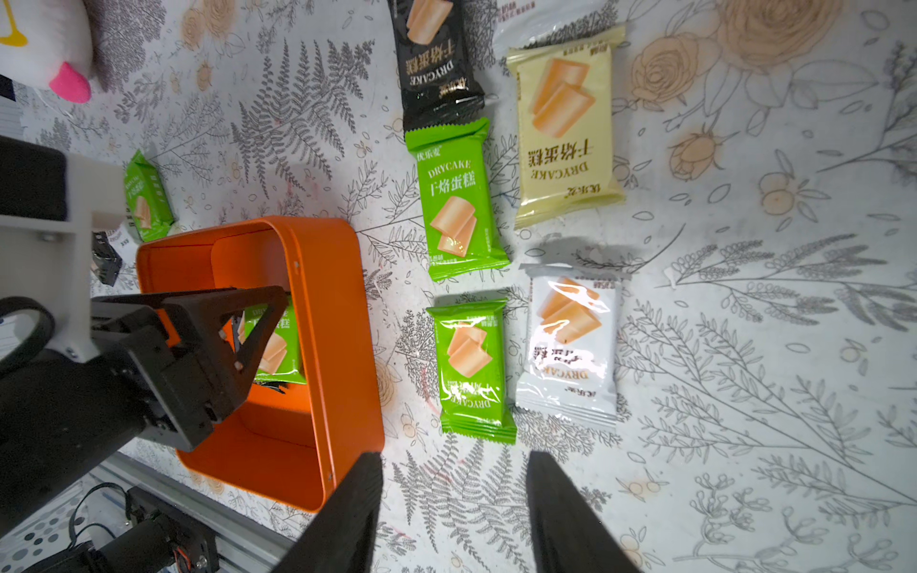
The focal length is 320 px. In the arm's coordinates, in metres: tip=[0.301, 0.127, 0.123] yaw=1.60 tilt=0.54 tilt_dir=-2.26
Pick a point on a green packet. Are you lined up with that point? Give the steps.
Green packet: at (471, 366)
Spot straight below the gripper: (525, 364)
Error right in the image ≈ -0.032 m
Error up in the image ≈ -0.006 m
Image right, in the arm's axes = (cos(yaw), sin(yaw)) = (cos(1.60), sin(1.60)) = (-0.029, 1.000)
Image up, in the arm's axes = (-sin(yaw), cos(yaw)) = (-1.000, -0.029)
Move = error right × image right + error up × image up = -0.032 × (-0.029, 1.000) + (-0.006) × (-1.000, -0.029) = (0.007, -0.032) m
New position = tip + move = (0.301, 0.127) + (0.007, -0.032) = (0.308, 0.095) m
Distance to move = √(0.007² + (-0.032)²) = 0.033 m
Lined up (within 0.02 m)? 0.033 ≥ 0.02, so no
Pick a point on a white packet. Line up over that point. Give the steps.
White packet: at (571, 342)
Spot straight below the gripper: (525, 364)
Error right in the image ≈ 0.024 m
Error up in the image ≈ 0.015 m
Image right, in the arm's axes = (cos(yaw), sin(yaw)) = (cos(1.60), sin(1.60)) = (-0.029, 1.000)
Image up, in the arm's axes = (-sin(yaw), cos(yaw)) = (-1.000, -0.029)
Move = error right × image right + error up × image up = 0.024 × (-0.029, 1.000) + 0.015 × (-1.000, -0.029) = (-0.016, 0.024) m
New position = tip + move = (0.301, 0.127) + (-0.016, 0.024) = (0.285, 0.151) m
Distance to move = √((-0.016)² + 0.024²) = 0.029 m
Lined up before moving (within 0.02 m)? 0.029 ≥ 0.02, so no
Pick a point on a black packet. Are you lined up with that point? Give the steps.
Black packet: at (435, 53)
Spot straight below the gripper: (525, 364)
Error right in the image ≈ -0.051 m
Error up in the image ≈ 0.158 m
Image right, in the arm's axes = (cos(yaw), sin(yaw)) = (cos(1.60), sin(1.60)) = (-0.029, 1.000)
Image up, in the arm's axes = (-sin(yaw), cos(yaw)) = (-1.000, -0.029)
Move = error right × image right + error up × image up = -0.051 × (-0.029, 1.000) + 0.158 × (-1.000, -0.029) = (-0.157, -0.056) m
New position = tip + move = (0.301, 0.127) + (-0.157, -0.056) = (0.144, 0.071) m
Distance to move = √((-0.157)² + (-0.056)²) = 0.167 m
Lined up (within 0.02 m)? 0.167 ≥ 0.02, so no
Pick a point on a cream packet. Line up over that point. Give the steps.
Cream packet: at (564, 130)
Spot straight below the gripper: (525, 364)
Error right in the image ≈ 0.017 m
Error up in the image ≈ 0.114 m
Image right, in the arm's axes = (cos(yaw), sin(yaw)) = (cos(1.60), sin(1.60)) = (-0.029, 1.000)
Image up, in the arm's axes = (-sin(yaw), cos(yaw)) = (-1.000, -0.029)
Move = error right × image right + error up × image up = 0.017 × (-0.029, 1.000) + 0.114 × (-1.000, -0.029) = (-0.114, 0.014) m
New position = tip + move = (0.301, 0.127) + (-0.114, 0.014) = (0.187, 0.141) m
Distance to move = √((-0.114)² + 0.014²) = 0.115 m
Lined up before moving (within 0.02 m)? 0.115 ≥ 0.02, so no
